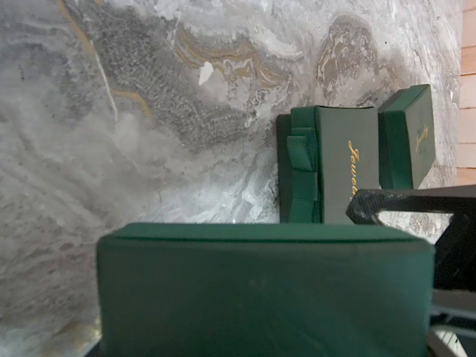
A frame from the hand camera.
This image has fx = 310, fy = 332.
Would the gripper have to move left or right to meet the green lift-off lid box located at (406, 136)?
Right
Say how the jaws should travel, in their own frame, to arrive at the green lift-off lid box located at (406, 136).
5.0 inches right, 1.1 inches down, 7.8 inches forward
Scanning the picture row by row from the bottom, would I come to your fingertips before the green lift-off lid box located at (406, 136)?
Yep
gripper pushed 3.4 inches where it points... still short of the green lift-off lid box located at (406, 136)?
Yep
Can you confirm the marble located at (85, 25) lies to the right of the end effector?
Nope
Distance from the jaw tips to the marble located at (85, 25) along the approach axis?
2.4 inches
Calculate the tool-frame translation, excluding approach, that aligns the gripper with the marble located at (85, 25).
2.7 inches left, 3.0 inches up
